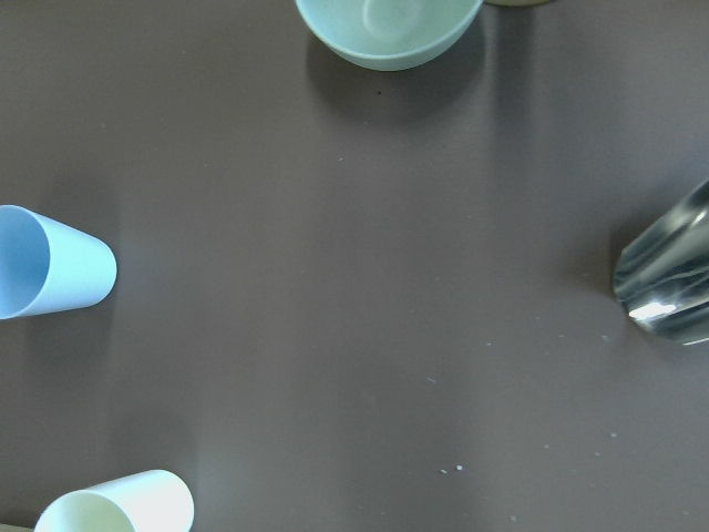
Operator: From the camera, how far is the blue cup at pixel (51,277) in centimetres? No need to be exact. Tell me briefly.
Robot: About 33 cm.
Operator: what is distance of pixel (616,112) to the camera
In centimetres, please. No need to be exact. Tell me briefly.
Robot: Around 35 cm.
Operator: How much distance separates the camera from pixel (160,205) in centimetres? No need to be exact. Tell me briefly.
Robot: 41 cm from the camera.
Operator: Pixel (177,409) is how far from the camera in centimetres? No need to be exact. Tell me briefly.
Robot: Somewhere near 39 cm.
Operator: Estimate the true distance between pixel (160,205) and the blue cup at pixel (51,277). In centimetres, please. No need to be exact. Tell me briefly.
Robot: About 10 cm, straight-line.
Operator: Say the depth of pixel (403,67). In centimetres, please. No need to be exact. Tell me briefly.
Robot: It's 35 cm away.
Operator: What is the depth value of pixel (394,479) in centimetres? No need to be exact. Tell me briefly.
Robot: Depth: 36 cm.
